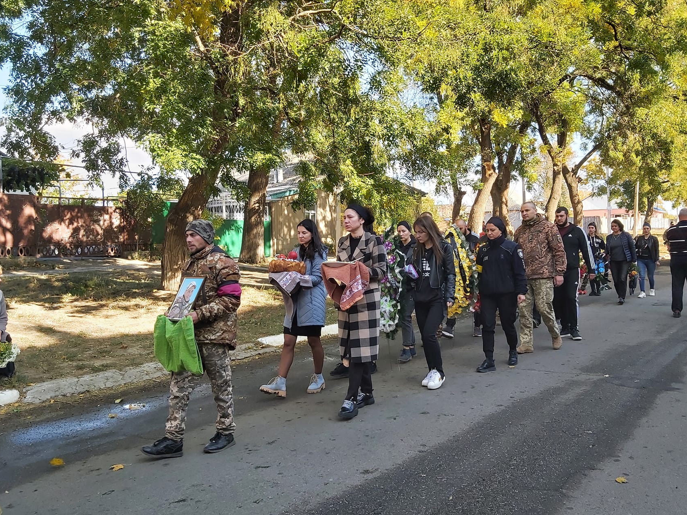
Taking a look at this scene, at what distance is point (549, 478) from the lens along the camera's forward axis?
4.11 m

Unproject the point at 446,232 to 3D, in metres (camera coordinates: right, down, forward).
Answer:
(1.50, -0.36, 9.06)

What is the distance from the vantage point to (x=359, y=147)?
12146mm

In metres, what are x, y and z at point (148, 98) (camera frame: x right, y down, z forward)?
(-2.93, -2.39, 9.40)

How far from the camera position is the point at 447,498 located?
386 centimetres

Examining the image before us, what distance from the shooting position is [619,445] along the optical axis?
4.69 m

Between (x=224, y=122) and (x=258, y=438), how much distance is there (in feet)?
22.9

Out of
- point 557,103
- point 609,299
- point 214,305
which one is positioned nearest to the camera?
point 214,305

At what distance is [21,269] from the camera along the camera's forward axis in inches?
680

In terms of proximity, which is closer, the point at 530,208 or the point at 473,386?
the point at 473,386

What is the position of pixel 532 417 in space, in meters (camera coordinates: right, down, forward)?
(1.64, 1.39, 5.42)

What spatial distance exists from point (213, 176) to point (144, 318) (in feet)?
9.50

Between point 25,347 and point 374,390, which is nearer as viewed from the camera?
point 374,390

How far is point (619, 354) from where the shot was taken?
7992mm

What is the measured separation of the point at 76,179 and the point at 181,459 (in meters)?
17.5

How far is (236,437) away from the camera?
5.19 metres

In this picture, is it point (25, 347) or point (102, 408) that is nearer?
point (102, 408)

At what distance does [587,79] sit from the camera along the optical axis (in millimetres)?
22048

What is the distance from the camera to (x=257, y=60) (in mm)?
11159

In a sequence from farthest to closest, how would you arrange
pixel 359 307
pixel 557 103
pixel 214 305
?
pixel 557 103 > pixel 359 307 > pixel 214 305

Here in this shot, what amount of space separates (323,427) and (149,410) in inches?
77.5

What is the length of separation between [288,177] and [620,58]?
1947 cm

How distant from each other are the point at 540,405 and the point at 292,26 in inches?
313
